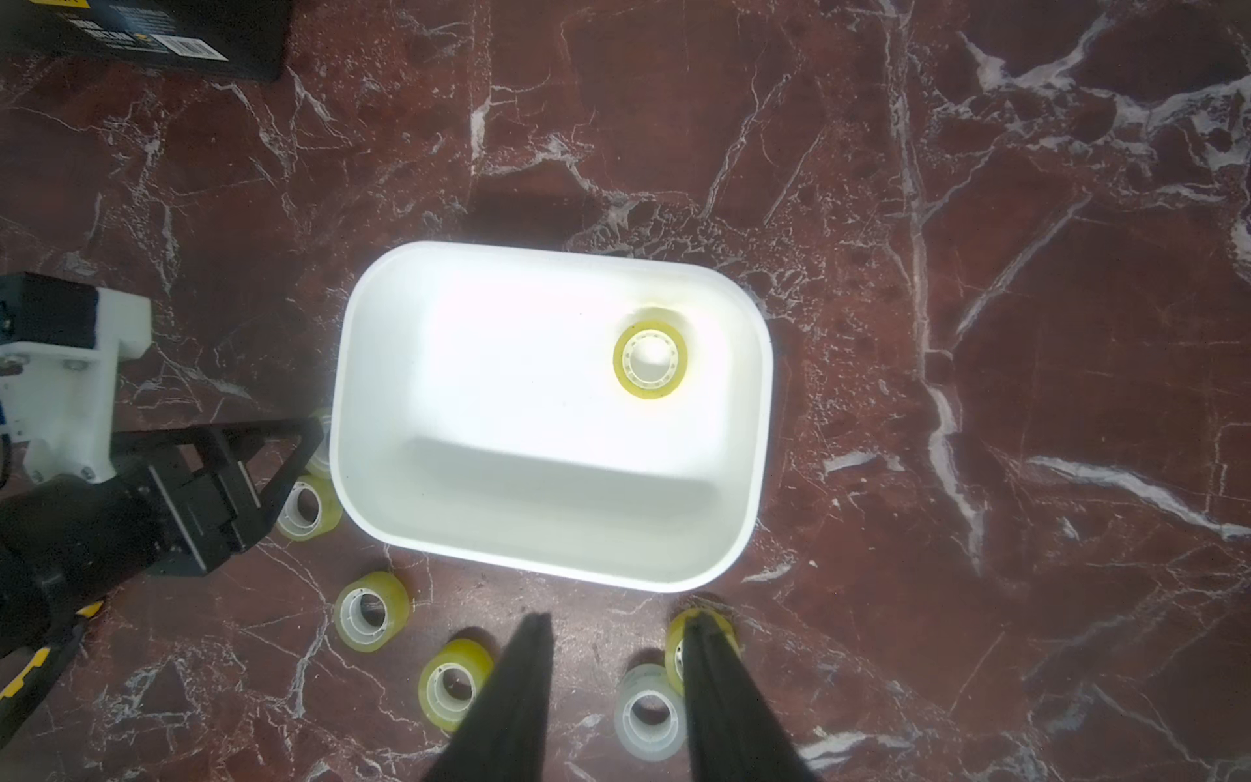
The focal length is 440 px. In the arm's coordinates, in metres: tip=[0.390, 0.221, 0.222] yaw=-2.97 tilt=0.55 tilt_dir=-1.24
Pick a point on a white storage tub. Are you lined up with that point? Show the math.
White storage tub: pixel (502, 457)
Where the gripper would land: (646, 493)
Gap right in the picture ≈ -0.102 m
Gap up in the picture ≈ 0.020 m
Picture right, in the arm's axes = (cos(yaw), sin(yaw)) = (cos(-2.97), sin(-2.97)) = (-0.985, -0.171)
Picture up, in the arm's axes = (-sin(yaw), cos(yaw)) = (0.171, -0.985)
Move = gap right × picture right + gap up × picture up = -0.102 × (-0.985, -0.171) + 0.020 × (0.171, -0.985) = (0.104, -0.002) m
Goal = tip + move = (0.390, 0.221) + (0.104, -0.002) = (0.494, 0.219) m
Distance to move = √(0.104² + (-0.002)²) = 0.104 m
Lined up (within 0.02 m)? 0.104 ≥ 0.02, so no
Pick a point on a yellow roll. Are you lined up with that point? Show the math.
Yellow roll: pixel (462, 655)
Where the gripper would land: (646, 493)
Gap right in the picture ≈ -0.124 m
Gap up in the picture ≈ -0.105 m
Picture right, in the arm's axes = (cos(yaw), sin(yaw)) = (cos(-2.97), sin(-2.97)) = (-0.985, -0.171)
Picture up, in the arm's axes = (-sin(yaw), cos(yaw)) = (0.171, -0.985)
Move = gap right × picture right + gap up × picture up = -0.124 × (-0.985, -0.171) + (-0.105) × (0.171, -0.985) = (0.104, 0.125) m
Goal = tip + move = (0.390, 0.221) + (0.104, 0.125) = (0.494, 0.346) m
Distance to move = √(0.104² + 0.125²) = 0.163 m
Lined up (within 0.02 m)? 0.163 ≥ 0.02, so no
